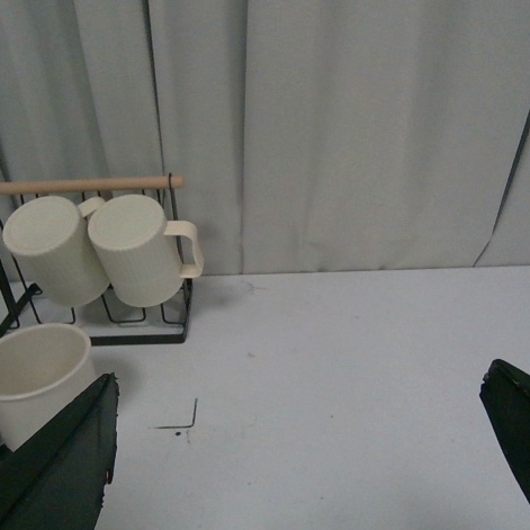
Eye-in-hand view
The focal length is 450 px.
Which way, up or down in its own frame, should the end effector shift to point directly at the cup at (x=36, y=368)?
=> down
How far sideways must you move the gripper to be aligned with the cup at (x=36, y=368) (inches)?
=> 8.1 inches left
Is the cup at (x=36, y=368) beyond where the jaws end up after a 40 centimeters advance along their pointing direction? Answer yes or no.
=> no
